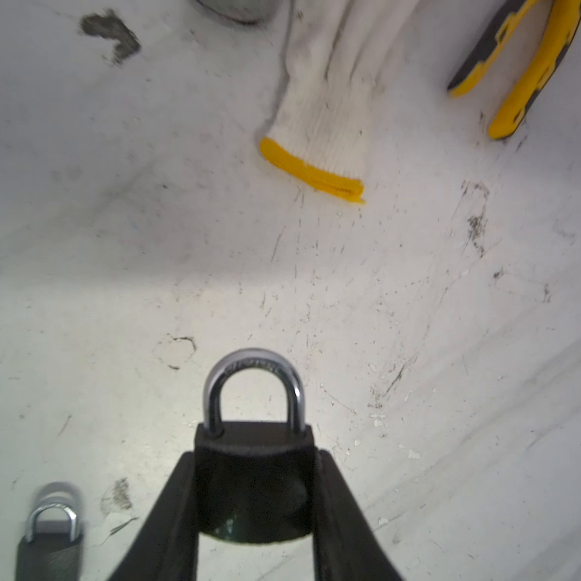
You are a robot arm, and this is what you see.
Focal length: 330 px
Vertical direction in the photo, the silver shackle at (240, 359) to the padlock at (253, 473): down.
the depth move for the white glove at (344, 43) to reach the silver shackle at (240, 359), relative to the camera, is closer
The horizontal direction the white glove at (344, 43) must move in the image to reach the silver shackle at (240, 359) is left.
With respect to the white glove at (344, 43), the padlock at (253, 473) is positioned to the left in the frame.
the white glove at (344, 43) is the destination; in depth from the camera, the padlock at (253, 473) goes farther
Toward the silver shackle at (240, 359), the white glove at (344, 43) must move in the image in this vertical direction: down.
